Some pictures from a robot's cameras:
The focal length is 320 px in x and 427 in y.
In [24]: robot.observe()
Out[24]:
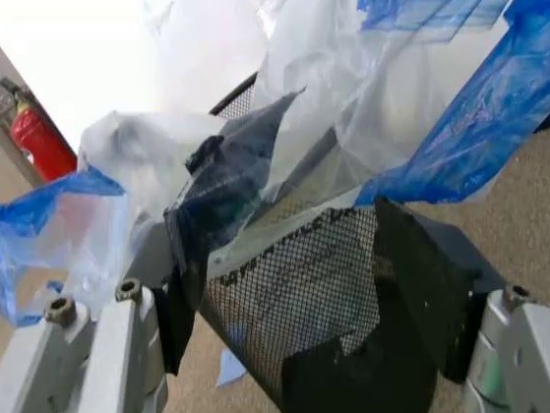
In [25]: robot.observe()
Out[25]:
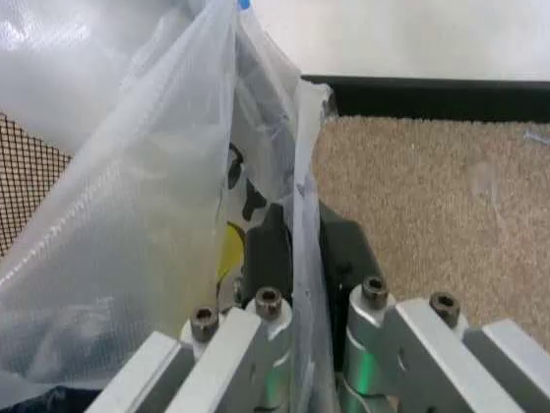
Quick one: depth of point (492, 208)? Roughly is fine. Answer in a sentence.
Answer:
The scene depth at point (492, 208) is 16 inches.
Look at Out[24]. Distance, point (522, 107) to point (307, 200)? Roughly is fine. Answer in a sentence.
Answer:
Going straight from point (522, 107) to point (307, 200) covers 4 inches.
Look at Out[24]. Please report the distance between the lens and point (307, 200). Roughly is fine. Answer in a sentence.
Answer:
The depth of point (307, 200) is 7 inches.
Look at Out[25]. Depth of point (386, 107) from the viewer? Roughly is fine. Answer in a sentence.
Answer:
Point (386, 107) is at a depth of 18 inches.
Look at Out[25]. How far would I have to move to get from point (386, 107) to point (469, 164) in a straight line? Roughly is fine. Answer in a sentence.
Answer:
Point (386, 107) and point (469, 164) are 5 inches apart.
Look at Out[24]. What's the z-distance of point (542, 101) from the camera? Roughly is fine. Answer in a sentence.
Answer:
Seen from the camera, point (542, 101) lies at a depth of 6 inches.
